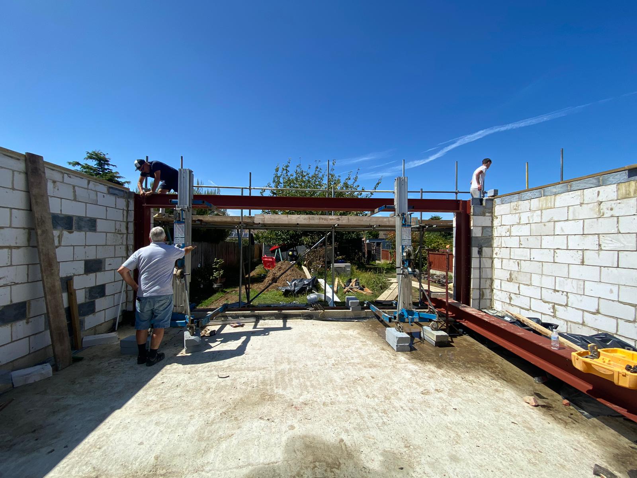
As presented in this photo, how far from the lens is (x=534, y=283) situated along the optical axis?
5480 millimetres

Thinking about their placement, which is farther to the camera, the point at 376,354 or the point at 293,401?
the point at 376,354

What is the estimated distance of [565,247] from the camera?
488 centimetres

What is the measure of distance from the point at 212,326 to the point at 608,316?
6.88 meters

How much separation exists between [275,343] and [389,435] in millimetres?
2648

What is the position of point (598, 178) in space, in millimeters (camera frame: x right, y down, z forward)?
(4504, -975, 4414)

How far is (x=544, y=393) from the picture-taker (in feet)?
11.1

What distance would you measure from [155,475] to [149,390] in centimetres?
139

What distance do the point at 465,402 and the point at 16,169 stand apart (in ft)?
21.1

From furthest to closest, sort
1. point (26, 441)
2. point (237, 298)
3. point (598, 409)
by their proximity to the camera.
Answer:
point (237, 298)
point (598, 409)
point (26, 441)

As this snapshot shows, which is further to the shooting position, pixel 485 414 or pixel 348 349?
pixel 348 349

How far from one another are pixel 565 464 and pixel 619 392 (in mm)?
1081

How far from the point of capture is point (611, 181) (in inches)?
166

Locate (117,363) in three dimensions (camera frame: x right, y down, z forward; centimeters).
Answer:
(-292, 181, 399)

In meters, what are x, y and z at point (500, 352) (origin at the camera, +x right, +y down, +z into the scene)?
(3.09, 1.93, 4.68)

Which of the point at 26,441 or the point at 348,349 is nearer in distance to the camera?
the point at 26,441

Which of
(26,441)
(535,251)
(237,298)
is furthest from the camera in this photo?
(237,298)

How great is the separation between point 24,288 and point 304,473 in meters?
4.34

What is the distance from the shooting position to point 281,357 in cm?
425

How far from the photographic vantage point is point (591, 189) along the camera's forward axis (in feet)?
14.7

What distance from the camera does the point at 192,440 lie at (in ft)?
8.18

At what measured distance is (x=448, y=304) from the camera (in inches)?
235

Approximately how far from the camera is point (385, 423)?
2775 millimetres
